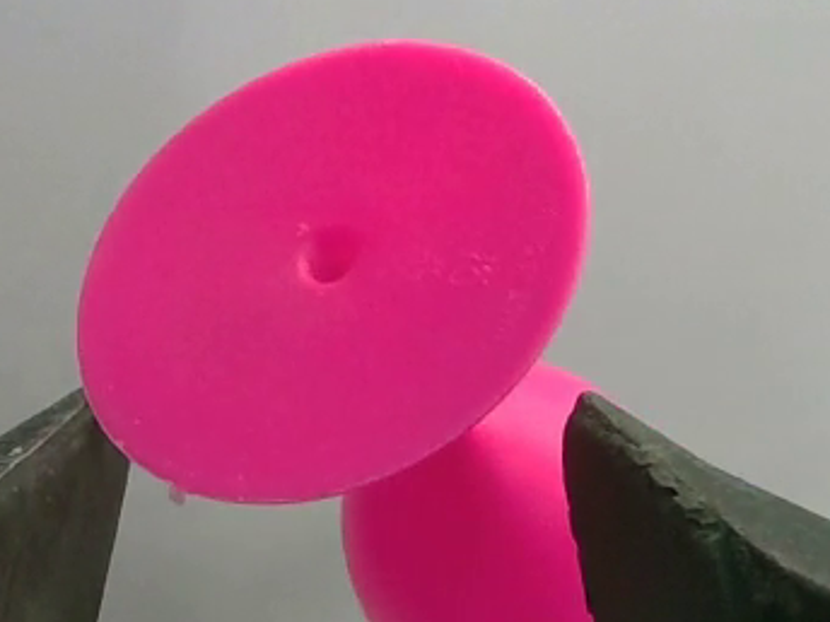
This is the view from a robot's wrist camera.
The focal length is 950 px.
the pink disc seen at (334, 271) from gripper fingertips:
32 mm
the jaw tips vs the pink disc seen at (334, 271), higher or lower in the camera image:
lower
